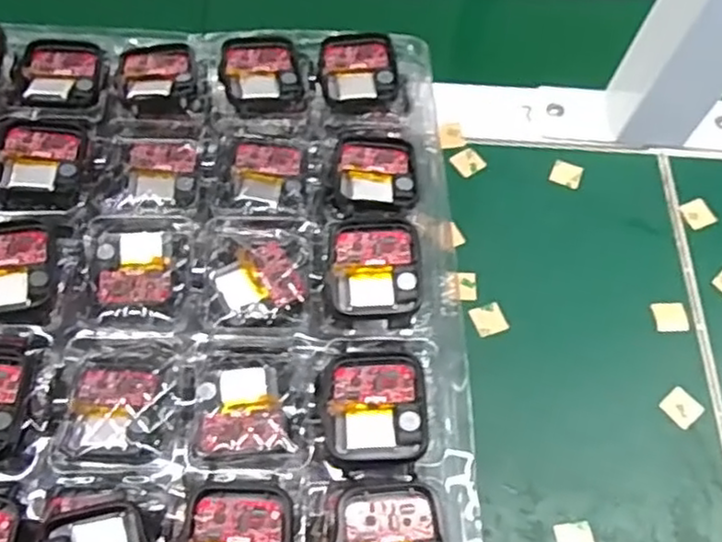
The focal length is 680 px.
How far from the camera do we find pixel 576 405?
32.7cm

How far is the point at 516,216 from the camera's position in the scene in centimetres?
37.1

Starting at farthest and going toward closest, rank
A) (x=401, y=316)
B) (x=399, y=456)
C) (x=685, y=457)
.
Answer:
(x=685, y=457) > (x=401, y=316) > (x=399, y=456)

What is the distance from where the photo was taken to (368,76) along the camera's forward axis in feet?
1.101

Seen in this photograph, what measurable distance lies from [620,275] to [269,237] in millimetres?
186

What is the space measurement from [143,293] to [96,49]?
13.6 centimetres

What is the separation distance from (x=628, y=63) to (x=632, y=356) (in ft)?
0.542

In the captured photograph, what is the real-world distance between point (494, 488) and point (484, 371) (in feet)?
0.181

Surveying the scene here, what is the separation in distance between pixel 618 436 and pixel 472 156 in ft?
0.543

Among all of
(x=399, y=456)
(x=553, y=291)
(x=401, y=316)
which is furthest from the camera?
(x=553, y=291)

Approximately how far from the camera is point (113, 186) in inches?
11.84

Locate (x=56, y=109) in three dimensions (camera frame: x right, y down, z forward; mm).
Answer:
(-141, -75, 311)

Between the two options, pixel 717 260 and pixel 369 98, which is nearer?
pixel 369 98

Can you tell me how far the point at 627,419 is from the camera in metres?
0.325

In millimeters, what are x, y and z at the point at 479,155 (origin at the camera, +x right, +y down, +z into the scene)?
(65, -64, 389)

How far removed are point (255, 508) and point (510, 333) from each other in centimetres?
16.4

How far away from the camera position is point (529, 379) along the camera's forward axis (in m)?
0.330

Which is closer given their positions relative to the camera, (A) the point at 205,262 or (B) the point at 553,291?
(A) the point at 205,262

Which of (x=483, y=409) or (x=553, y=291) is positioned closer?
(x=483, y=409)

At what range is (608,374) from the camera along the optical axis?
1.103ft

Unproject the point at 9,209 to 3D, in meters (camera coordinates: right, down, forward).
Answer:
(-0.150, -0.026, 0.282)

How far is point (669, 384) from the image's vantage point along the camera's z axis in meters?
0.334

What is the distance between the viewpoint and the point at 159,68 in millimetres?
329
